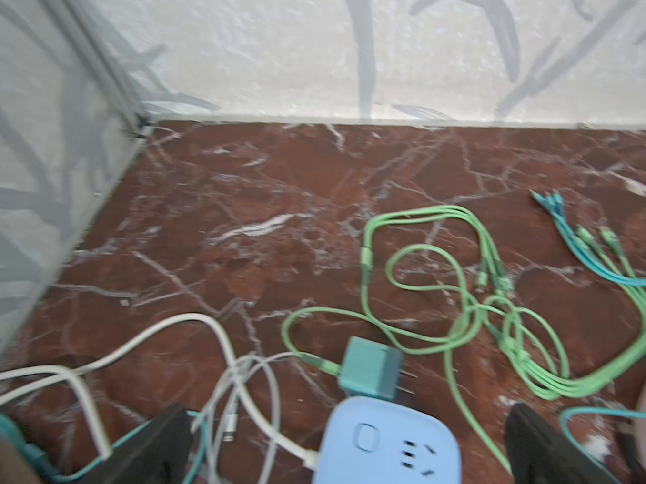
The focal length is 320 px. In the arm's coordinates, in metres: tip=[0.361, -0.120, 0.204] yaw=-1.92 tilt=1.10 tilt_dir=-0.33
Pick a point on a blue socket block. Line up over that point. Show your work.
Blue socket block: at (381, 462)
Spot straight below the gripper: (353, 466)
Gap right in the image ≈ 0.020 m
Gap up in the image ≈ 0.002 m
Image right, in the arm's axes = (cos(yaw), sin(yaw)) = (cos(-1.92), sin(-1.92)) = (-0.342, -0.940)
Image up, in the arm's axes = (-sin(yaw), cos(yaw)) = (0.940, -0.342)
Move = gap right × image right + gap up × image up = 0.020 × (-0.342, -0.940) + 0.002 × (0.940, -0.342) = (-0.005, -0.019) m
Target = tip + move = (0.361, -0.120) + (-0.005, -0.019) = (0.356, -0.139) m
Length of the move = √((-0.005)² + (-0.019)²) = 0.01965 m
Lined up to begin with (within 0.02 m)? 0.01965 < 0.02, so yes
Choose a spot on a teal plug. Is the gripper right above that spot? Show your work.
Teal plug: at (369, 367)
Spot straight below the gripper: (353, 466)
Gap right in the image ≈ 0.014 m
Gap up in the image ≈ 0.064 m
Image right, in the arm's axes = (cos(yaw), sin(yaw)) = (cos(-1.92), sin(-1.92)) = (-0.342, -0.940)
Image up, in the arm's axes = (-sin(yaw), cos(yaw)) = (0.940, -0.342)
Move = gap right × image right + gap up × image up = 0.014 × (-0.342, -0.940) + 0.064 × (0.940, -0.342) = (0.055, -0.035) m
Target = tip + move = (0.361, -0.120) + (0.055, -0.035) = (0.416, -0.155) m
Length of the move = √(0.055² + (-0.035)²) = 0.065 m
Lined up (within 0.02 m)? 0.065 ≥ 0.02, so no
